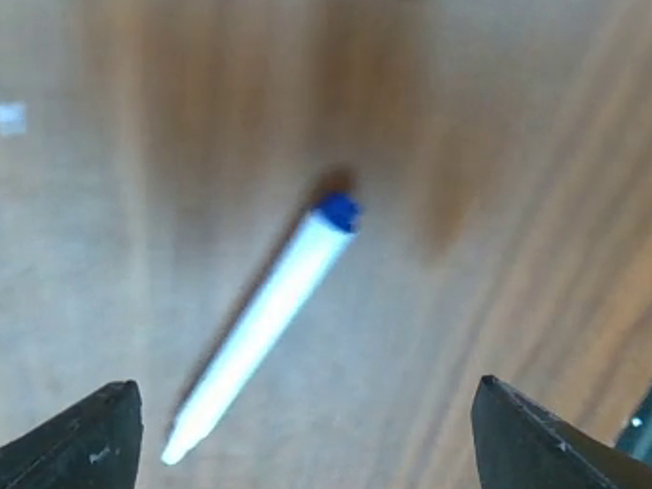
| the spot at pixel (x=292, y=421) depth (from camera) | 19.4 centimeters |
| less depth (the spot at pixel (x=649, y=398) vs the spot at pixel (x=306, y=239)) | the spot at pixel (x=306, y=239) |
| distance the spot at pixel (x=292, y=421) to the spot at pixel (x=569, y=359) | 7.3 centimeters |
| camera-to-spot at pixel (x=569, y=359) distance | 19.1 centimeters |
| the spot at pixel (x=48, y=309) ↔ the spot at pixel (x=306, y=239) distance | 6.3 centimeters |
| range to the spot at pixel (x=48, y=309) | 17.3 centimeters |
| deeper of the spot at pixel (x=18, y=478) and the spot at pixel (x=417, y=461) | the spot at pixel (x=417, y=461) |
| real distance the spot at pixel (x=18, y=478) to the spot at pixel (x=417, y=461) | 13.2 centimeters |
